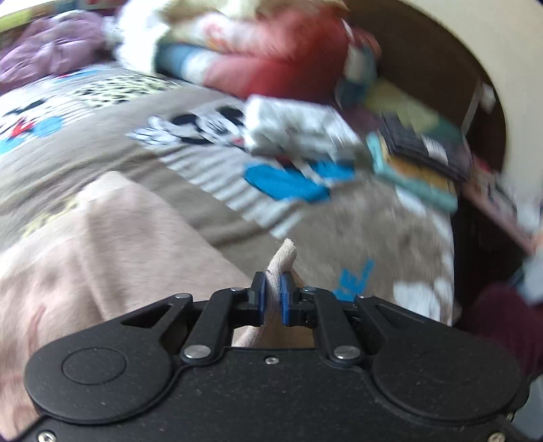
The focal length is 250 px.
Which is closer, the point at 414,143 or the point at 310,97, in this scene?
the point at 414,143

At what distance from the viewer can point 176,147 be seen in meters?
0.370

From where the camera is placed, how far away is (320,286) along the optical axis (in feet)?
0.796

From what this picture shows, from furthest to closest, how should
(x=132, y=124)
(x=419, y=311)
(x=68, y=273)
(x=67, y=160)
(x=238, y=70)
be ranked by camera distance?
1. (x=238, y=70)
2. (x=132, y=124)
3. (x=67, y=160)
4. (x=419, y=311)
5. (x=68, y=273)

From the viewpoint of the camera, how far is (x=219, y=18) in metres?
0.542

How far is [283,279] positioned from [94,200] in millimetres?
213

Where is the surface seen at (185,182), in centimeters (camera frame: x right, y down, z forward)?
(-11.3, -4.8, 31.2)

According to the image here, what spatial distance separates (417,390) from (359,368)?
0.057ft

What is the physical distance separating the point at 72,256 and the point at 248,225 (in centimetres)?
18.9

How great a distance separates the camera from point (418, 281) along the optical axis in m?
0.281

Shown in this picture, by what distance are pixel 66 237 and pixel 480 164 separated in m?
1.307

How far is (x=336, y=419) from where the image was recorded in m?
0.040

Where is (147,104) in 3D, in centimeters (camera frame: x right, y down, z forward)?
(-28.4, -26.0, 48.4)

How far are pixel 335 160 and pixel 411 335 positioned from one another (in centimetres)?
40.3

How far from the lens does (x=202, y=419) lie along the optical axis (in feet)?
0.129

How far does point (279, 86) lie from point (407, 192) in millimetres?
384

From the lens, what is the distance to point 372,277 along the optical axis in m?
0.267

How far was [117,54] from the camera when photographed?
786 millimetres

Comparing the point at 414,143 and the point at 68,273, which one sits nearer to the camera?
the point at 68,273

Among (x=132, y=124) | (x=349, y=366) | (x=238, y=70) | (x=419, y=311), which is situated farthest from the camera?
(x=238, y=70)

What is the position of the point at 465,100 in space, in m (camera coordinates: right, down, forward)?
(0.775, -0.477, 0.713)

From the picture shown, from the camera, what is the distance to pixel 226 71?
576 millimetres

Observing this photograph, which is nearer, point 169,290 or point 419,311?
point 169,290
